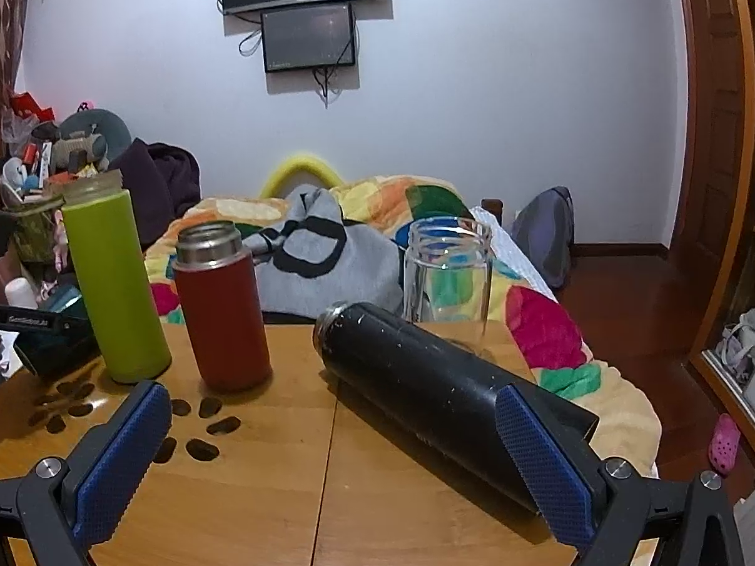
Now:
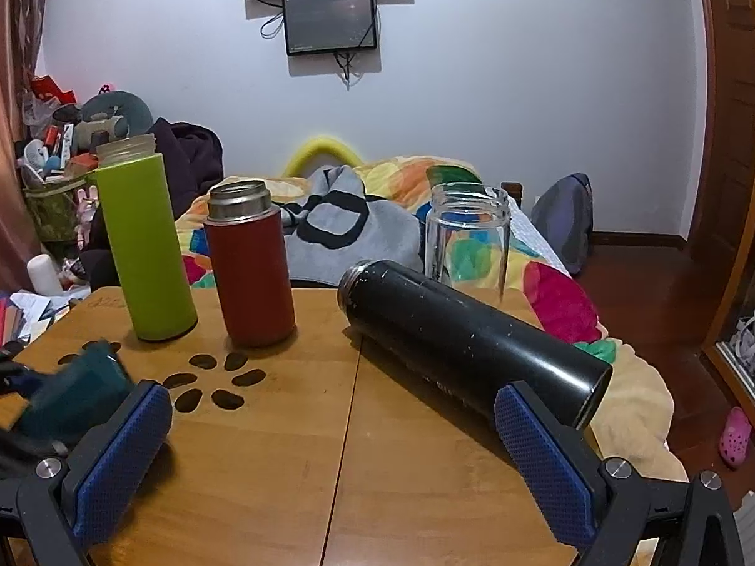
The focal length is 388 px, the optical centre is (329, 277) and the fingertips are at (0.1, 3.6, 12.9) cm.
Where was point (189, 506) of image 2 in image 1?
[169, 565]
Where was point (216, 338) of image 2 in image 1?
[190, 380]
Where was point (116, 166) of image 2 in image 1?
[82, 205]
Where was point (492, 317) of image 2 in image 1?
[472, 364]
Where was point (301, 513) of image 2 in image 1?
out of view
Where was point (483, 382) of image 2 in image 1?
[463, 435]
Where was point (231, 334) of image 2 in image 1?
[205, 379]
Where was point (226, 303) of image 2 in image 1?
[198, 348]
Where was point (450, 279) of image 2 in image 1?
[430, 306]
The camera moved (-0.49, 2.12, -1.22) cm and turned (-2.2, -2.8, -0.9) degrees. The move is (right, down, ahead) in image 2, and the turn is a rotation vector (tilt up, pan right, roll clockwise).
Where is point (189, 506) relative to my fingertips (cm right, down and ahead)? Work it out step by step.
Same point in image 1: (169, 565)
Lens distortion: too large to triangulate
Depth by eye ≈ 17.3 cm
Right of the camera ≈ -7.6 cm
Down from the camera ≈ 12.4 cm
From the fingertips = (right, down, depth) - fingertips = (-7.6, 12.4, 17.3) - (0.1, 3.6, 12.9) = (-7.7, 8.8, 4.4) cm
Between the fingers? no
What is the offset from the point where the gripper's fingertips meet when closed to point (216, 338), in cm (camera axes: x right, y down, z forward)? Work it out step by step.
Same point in image 1: (190, 380)
Lens distortion: too large to triangulate
Depth by eye ≈ 33.2 cm
Right of the camera ≈ -10.1 cm
Down from the camera ≈ 5.4 cm
From the fingertips = (right, down, depth) - fingertips = (-10.1, 5.4, 33.2) - (0.1, 3.6, 12.9) = (-10.2, 1.8, 20.3) cm
Between the fingers? no
